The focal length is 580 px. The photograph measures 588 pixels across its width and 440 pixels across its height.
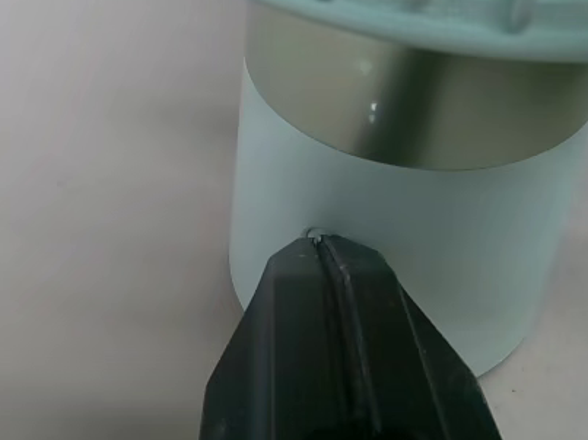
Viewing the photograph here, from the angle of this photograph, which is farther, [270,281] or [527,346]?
[527,346]

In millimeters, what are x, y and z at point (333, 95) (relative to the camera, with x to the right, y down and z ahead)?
(6, -19, 86)

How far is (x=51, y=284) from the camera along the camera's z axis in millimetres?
141

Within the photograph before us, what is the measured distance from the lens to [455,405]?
62mm

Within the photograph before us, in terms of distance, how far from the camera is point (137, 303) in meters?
0.137

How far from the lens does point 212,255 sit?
147 millimetres

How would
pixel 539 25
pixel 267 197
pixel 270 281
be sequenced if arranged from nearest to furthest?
pixel 539 25, pixel 270 281, pixel 267 197

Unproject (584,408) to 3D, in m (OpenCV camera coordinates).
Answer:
(0.062, 0.040, 0.122)

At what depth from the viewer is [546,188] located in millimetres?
98

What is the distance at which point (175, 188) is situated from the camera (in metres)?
0.164

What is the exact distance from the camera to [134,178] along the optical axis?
0.547ft

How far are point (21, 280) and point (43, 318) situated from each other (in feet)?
0.047

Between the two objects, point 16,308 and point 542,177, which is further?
point 16,308

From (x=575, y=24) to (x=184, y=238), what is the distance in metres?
0.113

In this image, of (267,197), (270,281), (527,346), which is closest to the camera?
(270,281)

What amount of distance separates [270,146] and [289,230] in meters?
0.016

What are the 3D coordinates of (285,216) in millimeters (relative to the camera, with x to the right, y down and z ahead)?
(-2, -1, 105)

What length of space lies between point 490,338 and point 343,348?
0.063 meters

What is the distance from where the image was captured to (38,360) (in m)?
0.127

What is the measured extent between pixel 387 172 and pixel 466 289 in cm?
3.0

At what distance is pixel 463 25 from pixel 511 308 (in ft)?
0.241

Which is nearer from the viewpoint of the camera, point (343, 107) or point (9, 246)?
point (343, 107)

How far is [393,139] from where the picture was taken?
86 mm
